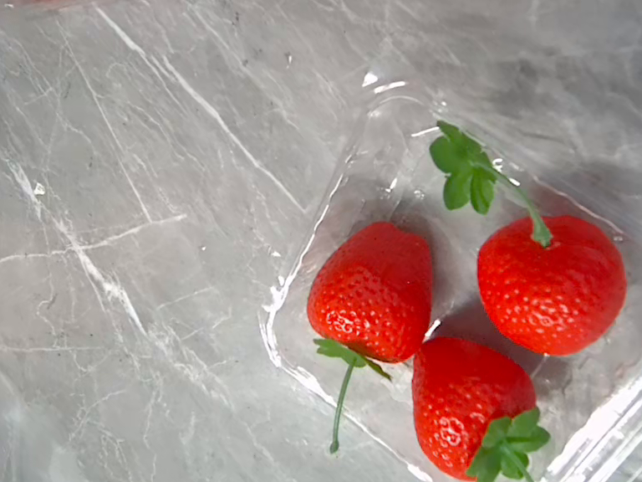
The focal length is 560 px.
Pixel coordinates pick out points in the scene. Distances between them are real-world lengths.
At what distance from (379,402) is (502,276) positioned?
0.084 m

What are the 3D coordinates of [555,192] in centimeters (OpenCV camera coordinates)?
(7.3, -1.4, 17.1)

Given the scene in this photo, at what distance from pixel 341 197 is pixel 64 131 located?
5.65 inches

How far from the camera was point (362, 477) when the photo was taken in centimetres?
22.9

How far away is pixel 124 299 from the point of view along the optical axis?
272 mm

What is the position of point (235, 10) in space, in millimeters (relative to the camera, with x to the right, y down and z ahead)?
(-31, -80, 211)

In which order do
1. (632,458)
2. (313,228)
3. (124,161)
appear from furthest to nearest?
(124,161) → (313,228) → (632,458)

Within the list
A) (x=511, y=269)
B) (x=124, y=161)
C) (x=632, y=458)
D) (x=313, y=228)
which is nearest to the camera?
(x=511, y=269)

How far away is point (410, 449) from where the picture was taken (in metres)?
0.215

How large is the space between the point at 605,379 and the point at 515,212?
0.188 feet

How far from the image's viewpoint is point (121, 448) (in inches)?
11.69

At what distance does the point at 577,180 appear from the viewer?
16.7cm

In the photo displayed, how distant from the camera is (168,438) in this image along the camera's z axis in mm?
279

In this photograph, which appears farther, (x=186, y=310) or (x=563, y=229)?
(x=186, y=310)

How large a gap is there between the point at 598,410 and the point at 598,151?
0.078 meters

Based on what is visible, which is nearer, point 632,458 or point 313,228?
point 632,458

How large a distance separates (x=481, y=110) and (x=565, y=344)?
7.2 centimetres

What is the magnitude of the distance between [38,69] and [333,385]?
7.47 inches

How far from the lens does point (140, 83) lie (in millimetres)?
239

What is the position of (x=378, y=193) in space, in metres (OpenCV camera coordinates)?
(0.021, -0.016, 0.199)

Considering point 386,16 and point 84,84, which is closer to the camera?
point 386,16

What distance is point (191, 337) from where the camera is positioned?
257 millimetres

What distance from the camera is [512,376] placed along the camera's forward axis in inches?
6.67
